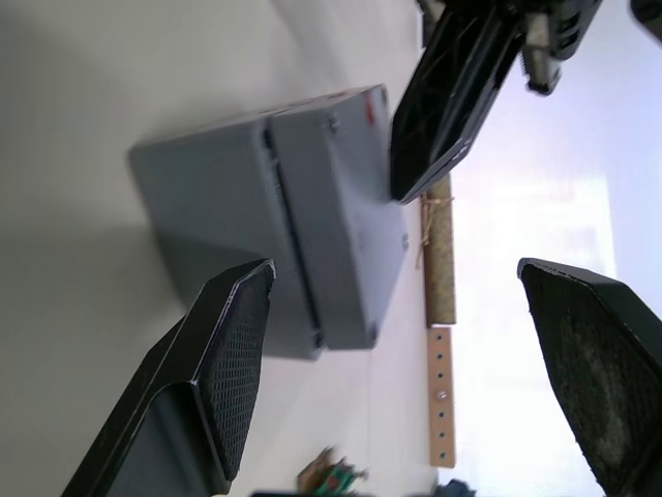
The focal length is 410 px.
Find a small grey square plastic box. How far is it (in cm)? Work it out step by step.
Position in the image: (283, 183)
Edge pixels: (255, 113), (309, 358)
Size in pixels = sqrt((309 - 255)^2 + (358 - 113)^2) = 251 px
Physical size: about 6.8 cm
Depth = focal length * physical size / size in pixels = 410 * 6.8 / 251 = 11.1 cm
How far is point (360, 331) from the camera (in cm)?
11.5
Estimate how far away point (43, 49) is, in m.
0.087
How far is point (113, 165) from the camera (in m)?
0.099
